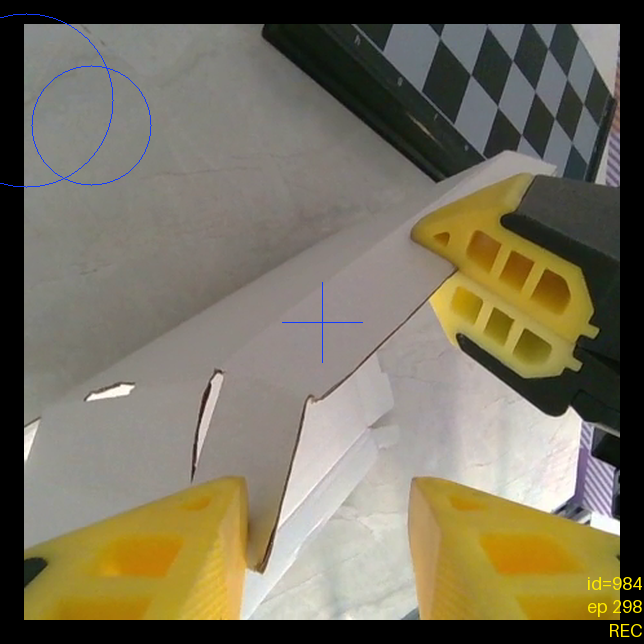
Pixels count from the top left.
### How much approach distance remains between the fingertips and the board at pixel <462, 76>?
0.318m

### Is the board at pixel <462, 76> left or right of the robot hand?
right

